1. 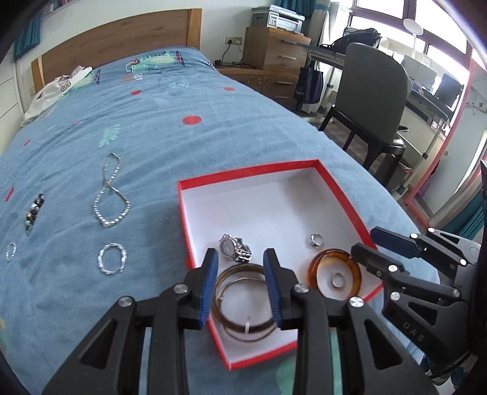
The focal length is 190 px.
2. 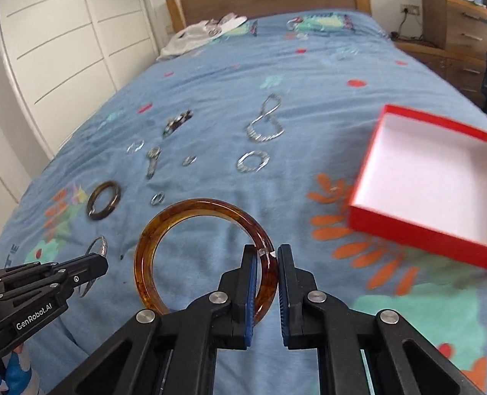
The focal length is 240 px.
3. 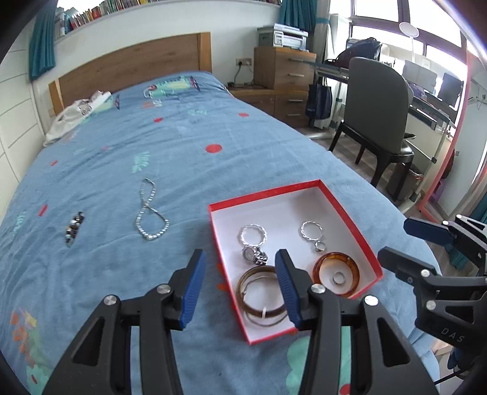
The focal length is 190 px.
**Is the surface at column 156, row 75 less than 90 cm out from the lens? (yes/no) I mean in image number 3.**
No.

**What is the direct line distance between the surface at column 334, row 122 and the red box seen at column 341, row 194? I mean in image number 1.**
I get 190.8 cm.

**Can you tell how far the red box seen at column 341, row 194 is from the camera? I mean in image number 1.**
Roughly 22.8 cm.

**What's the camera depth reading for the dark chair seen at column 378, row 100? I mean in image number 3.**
Maybe 62.4 cm.

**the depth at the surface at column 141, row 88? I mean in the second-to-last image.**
Estimated at 83.2 cm.

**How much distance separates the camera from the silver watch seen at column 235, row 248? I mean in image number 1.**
Around 19.7 cm.

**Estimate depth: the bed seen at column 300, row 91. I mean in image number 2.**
44.5 cm or so.

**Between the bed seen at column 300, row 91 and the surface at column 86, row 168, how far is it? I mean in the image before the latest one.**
Close to 49.8 cm.

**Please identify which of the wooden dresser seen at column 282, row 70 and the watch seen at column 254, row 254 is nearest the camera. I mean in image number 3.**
I'd say the watch.

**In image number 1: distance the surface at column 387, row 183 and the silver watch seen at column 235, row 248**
~135.5 cm

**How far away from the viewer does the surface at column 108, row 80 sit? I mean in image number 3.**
Depth: 100.3 cm.

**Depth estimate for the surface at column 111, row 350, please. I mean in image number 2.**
It's 5.0 cm away.

